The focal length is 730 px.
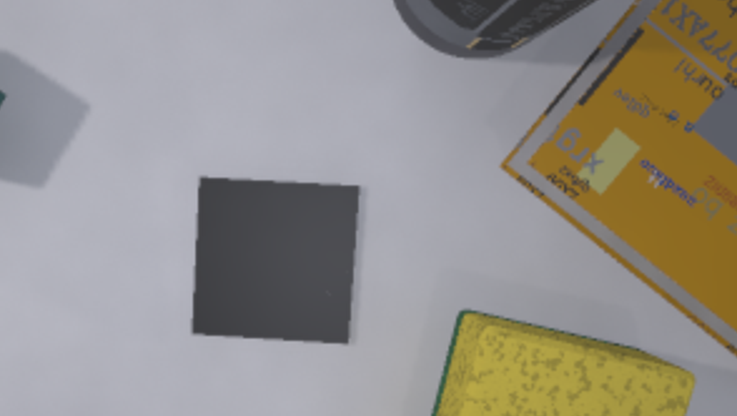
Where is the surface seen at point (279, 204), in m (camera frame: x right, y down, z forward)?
(-0.030, -0.001, 0.235)

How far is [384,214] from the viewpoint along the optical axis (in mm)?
242

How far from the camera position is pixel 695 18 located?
222 mm

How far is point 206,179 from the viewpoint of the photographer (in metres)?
0.23

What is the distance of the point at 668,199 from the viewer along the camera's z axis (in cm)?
22.2

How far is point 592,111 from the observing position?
0.720 ft

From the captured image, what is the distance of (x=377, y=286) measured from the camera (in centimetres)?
24.2

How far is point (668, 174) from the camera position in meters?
0.22

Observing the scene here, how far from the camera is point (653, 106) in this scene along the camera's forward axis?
8.71 inches

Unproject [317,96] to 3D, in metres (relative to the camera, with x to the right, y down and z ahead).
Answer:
(-0.018, -0.036, 0.238)
